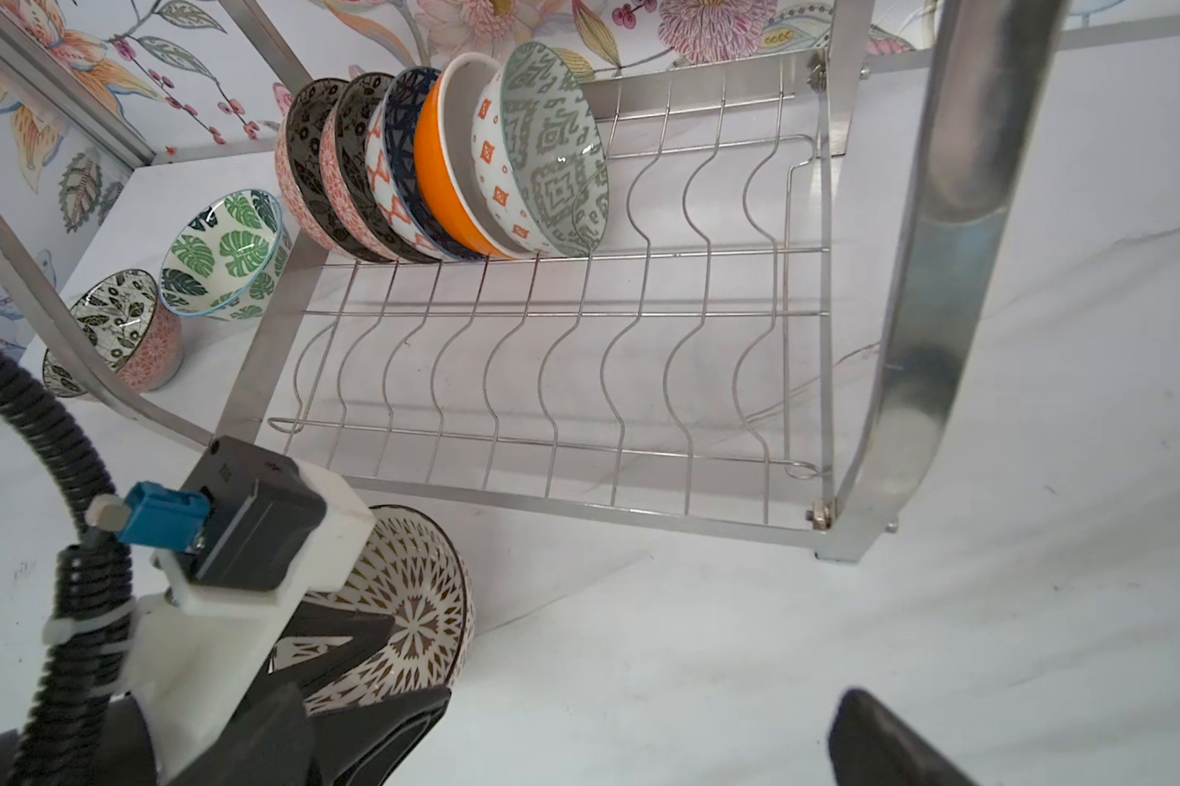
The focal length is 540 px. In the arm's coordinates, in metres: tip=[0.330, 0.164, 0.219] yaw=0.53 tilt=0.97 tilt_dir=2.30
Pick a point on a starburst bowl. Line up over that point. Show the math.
Starburst bowl: at (427, 615)
Where the gripper would land: (683, 720)
Offset right in the picture ≈ -0.111 m
Offset up in the picture ≈ 0.041 m
Picture right, in the arm's axes = (cos(yaw), sin(yaw)) = (cos(0.53), sin(0.53)) = (0.863, 0.506)
Picture up, in the arm's axes = (-sin(yaw), cos(yaw)) = (-0.506, 0.863)
Move = offset right · picture right + offset up · picture up = -0.111 · (0.863, 0.506) + 0.041 · (-0.506, 0.863) = (-0.117, -0.021) m
Target = tip + move = (0.330, 0.164) + (-0.117, -0.021) = (0.213, 0.143) m
Length of the move = √((-0.117)² + (-0.021)²) = 0.119 m
Already lined up (within 0.02 m)? 0.119 ≥ 0.02, so no
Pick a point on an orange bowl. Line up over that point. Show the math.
Orange bowl: at (449, 167)
Where the gripper would land: (683, 720)
Offset right in the picture ≈ -0.093 m
Offset up in the picture ≈ 0.253 m
Picture right, in the arm's axes = (cos(yaw), sin(yaw)) = (cos(0.53), sin(0.53)) = (0.863, 0.506)
Picture up, in the arm's axes = (-sin(yaw), cos(yaw)) = (-0.506, 0.863)
Move = offset right · picture right + offset up · picture up = -0.093 · (0.863, 0.506) + 0.253 · (-0.506, 0.863) = (-0.208, 0.171) m
Target = tip + move = (0.330, 0.164) + (-0.208, 0.171) = (0.122, 0.335) m
Length of the move = √((-0.208)² + 0.171²) = 0.269 m
Already lined up (within 0.02 m)? 0.269 ≥ 0.02, so no
